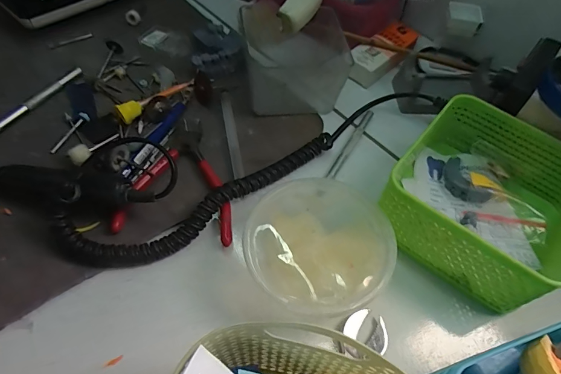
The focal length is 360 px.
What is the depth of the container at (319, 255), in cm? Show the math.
Edge pixels: (242, 246), (396, 246)
True span ≈ 11.3 cm
Span in pixels = 396 - 242 = 154 px
Depth = focal length * true span / span in pixels = 360 * 11.3 / 154 = 26.4 cm
